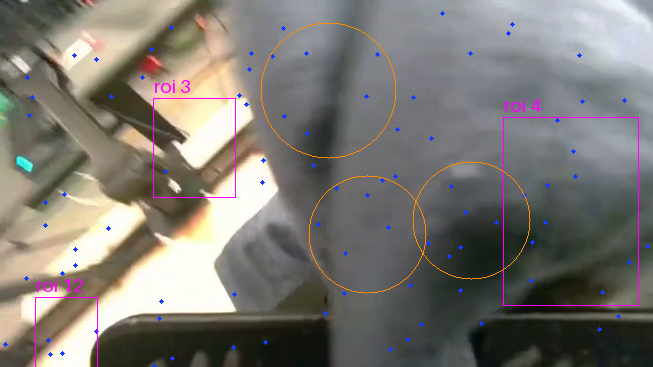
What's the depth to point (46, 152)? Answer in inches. 31.9
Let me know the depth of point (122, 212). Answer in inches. 27.4
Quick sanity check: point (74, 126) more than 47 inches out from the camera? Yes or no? No.
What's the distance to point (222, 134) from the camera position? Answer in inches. 27.5
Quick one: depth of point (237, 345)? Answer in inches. 1.4
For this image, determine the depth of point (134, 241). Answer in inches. 23.8
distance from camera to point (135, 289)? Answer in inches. 22.2
